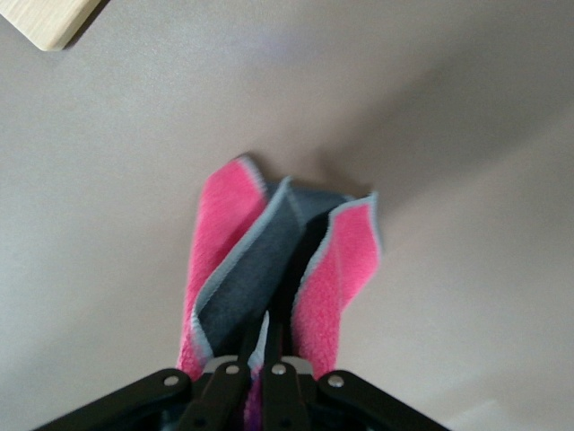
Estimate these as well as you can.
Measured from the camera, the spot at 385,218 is 0.279 m away.
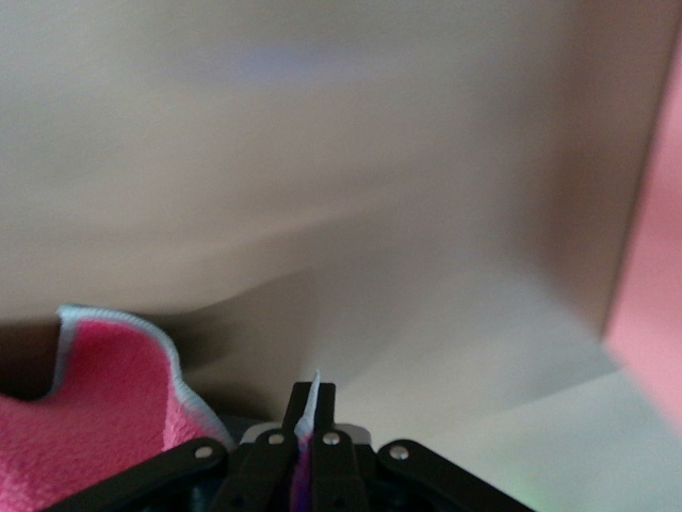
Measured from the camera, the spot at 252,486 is 0.090 m away.
